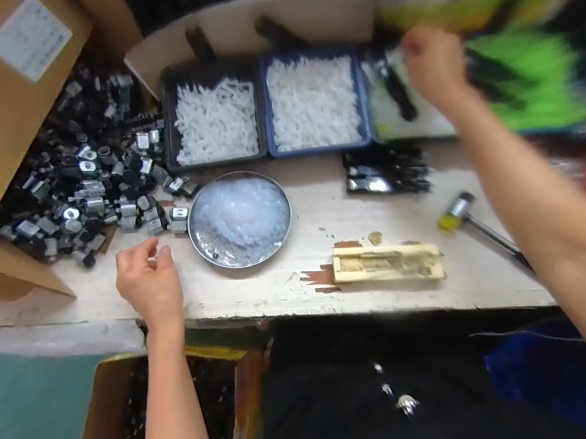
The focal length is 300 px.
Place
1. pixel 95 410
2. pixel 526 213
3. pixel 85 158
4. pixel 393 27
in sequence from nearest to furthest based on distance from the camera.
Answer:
pixel 526 213, pixel 85 158, pixel 393 27, pixel 95 410

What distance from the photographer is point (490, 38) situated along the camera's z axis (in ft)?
1.488

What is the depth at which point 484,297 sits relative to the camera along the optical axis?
1.295 feet

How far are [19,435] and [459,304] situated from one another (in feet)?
4.956

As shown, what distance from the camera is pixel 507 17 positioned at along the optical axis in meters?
0.423

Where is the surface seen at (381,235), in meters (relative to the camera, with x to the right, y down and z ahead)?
(0.126, 0.023, 0.426)

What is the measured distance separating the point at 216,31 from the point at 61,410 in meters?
1.407

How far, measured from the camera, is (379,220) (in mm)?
433

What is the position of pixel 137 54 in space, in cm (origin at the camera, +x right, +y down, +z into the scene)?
(-21.5, -22.8, 41.1)

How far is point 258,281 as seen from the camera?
413mm

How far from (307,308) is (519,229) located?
25.4 centimetres

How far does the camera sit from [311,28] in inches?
16.69

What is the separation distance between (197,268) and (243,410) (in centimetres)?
42.8

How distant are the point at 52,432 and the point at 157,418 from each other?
48.24 inches

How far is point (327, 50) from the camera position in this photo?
451mm

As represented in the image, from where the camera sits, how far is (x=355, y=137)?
16.69 inches

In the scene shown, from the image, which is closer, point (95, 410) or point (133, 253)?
point (133, 253)

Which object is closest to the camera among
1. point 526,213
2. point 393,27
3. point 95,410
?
point 526,213

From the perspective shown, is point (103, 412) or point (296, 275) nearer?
point (296, 275)

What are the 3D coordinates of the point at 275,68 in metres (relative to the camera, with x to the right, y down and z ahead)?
(-0.026, -0.228, 0.447)

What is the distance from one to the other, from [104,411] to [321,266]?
1.887 ft

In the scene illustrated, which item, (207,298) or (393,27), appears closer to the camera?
(207,298)

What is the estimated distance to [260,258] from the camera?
16.62 inches
